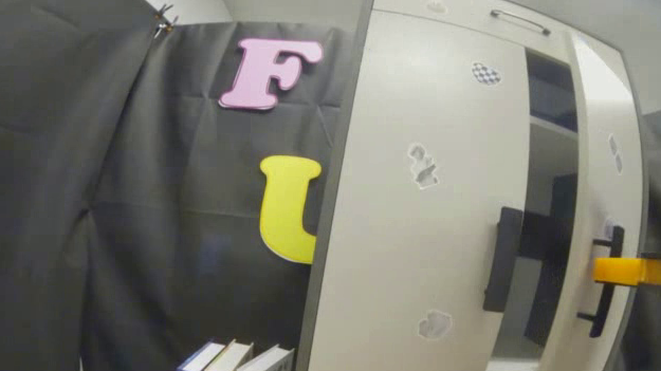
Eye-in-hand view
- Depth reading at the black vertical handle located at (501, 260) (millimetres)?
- 424 millimeters.
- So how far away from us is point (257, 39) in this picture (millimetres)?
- 1224 millimeters.
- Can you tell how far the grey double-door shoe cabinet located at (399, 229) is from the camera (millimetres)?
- 468 millimeters.
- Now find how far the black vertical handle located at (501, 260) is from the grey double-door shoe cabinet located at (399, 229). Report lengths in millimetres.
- 158 millimeters.
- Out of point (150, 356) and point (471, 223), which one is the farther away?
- Point (150, 356).
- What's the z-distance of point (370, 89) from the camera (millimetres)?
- 507 millimeters.
